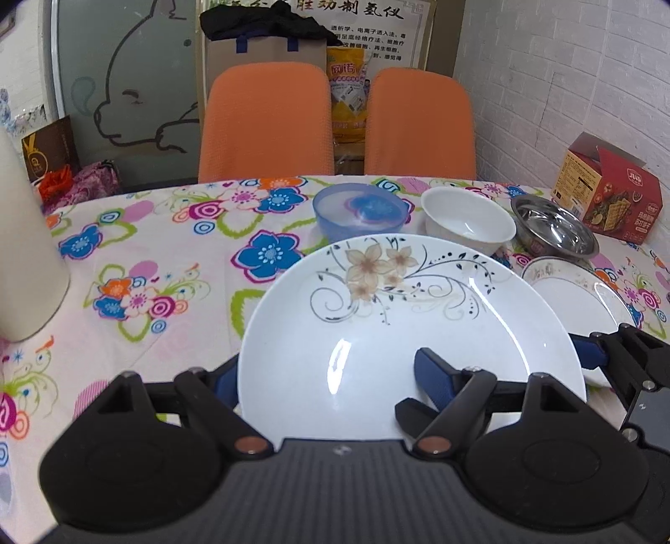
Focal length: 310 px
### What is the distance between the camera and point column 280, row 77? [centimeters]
69.3 cm

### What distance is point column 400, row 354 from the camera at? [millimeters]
160 mm

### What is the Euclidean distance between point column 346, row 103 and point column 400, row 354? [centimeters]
113.7 cm

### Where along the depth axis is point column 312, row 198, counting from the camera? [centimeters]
40.8 cm

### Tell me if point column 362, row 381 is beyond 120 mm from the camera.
yes

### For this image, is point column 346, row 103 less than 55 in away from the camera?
yes

